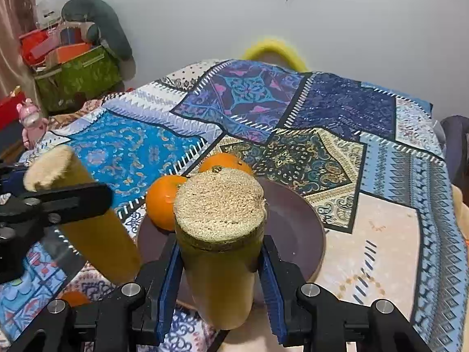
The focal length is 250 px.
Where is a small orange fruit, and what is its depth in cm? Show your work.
Pixel: (221, 156)
Endpoints: (203, 161), (247, 164)
Size in pixels = √((247 − 203)² + (164 − 161)²) = 44 px
Actual size ≈ 5.1 cm
Distance = focal length × actual size ÷ size in pixels = 250 × 5.1 ÷ 44 = 29.0 cm
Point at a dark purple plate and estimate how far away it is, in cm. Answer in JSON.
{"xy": [293, 224], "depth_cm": 26.4}
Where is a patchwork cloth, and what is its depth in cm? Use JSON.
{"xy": [357, 147], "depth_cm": 35.6}
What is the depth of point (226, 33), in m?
1.17
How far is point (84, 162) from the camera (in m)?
0.35
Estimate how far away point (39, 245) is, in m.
0.25
